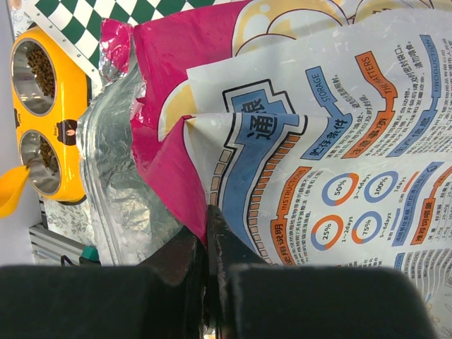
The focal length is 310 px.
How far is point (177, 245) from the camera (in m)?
0.09
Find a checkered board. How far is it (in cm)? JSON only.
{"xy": [69, 18], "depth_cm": 53.6}
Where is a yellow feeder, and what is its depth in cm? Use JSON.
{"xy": [48, 112], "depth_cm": 57.3}
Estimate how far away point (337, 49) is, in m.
0.17
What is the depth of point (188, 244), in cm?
9.4
